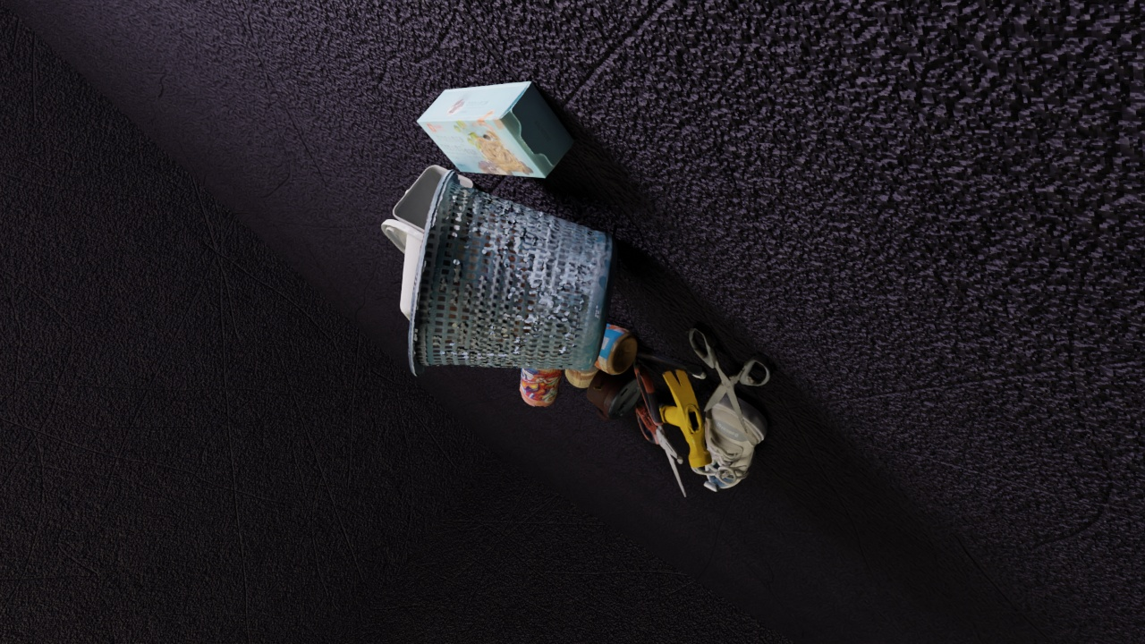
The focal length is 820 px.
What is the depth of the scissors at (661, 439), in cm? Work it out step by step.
Edges: (635, 365), (686, 497)
True span across the view ≈ 20.3 cm
Span in pixels = √((686 - 635)² + (497 - 365)²) = 142 px
Depth = focal length × true span / span in pixels = 820 × 20.3 / 142 = 117.2 cm
